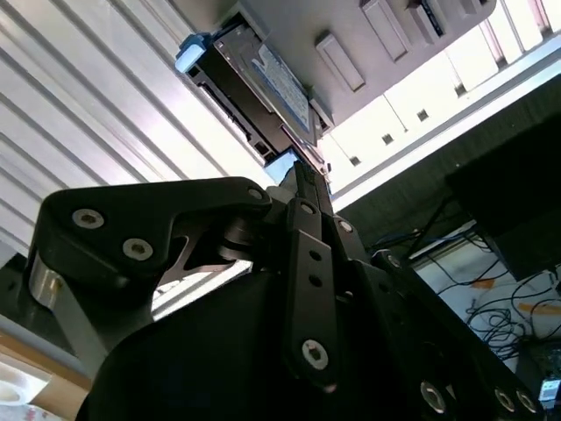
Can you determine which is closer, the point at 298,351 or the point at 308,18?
the point at 298,351

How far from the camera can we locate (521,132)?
45.44 inches

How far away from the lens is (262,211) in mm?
115

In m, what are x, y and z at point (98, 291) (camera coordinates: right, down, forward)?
(-0.039, 0.018, 0.075)

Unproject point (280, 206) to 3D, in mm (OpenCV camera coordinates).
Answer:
(0, 0, 130)

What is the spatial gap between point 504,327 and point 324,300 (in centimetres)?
179.4

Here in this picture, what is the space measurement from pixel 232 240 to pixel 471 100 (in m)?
0.317

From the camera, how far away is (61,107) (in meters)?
0.348

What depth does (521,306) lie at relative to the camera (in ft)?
4.721

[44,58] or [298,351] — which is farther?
[44,58]

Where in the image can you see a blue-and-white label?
(287, 83)

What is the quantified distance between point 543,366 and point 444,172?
41.34 inches

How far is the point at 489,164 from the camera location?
117.3 cm

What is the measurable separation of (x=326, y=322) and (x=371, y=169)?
1.044 feet

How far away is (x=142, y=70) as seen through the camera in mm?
327

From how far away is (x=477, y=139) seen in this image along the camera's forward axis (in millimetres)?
1170

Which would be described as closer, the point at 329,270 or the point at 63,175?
the point at 329,270

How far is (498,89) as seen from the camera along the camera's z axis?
1.066 feet
